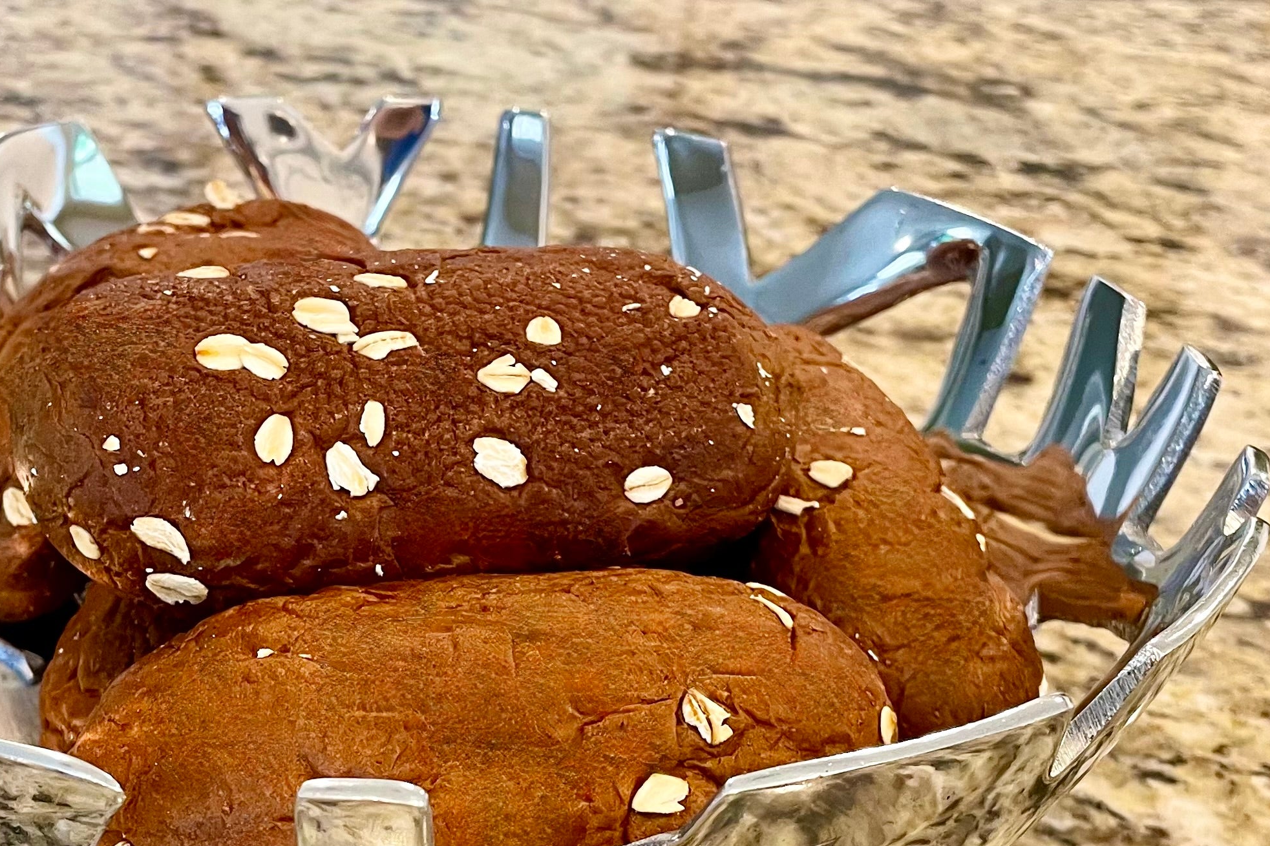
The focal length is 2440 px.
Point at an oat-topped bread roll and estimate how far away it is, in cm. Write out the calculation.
Pixel: (455, 726)
Opposite edges: (79, 755), (867, 662)
Apparent size = √((867 - 79)² + (755 - 662)²) = 793 px
Physical size ≈ 13.6 cm
Distance from the camera = focal length · physical size / apparent size = 2440 · 13.6 / 793 = 41.8 cm
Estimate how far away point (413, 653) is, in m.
0.42
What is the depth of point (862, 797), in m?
0.37
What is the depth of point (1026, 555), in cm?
53.1
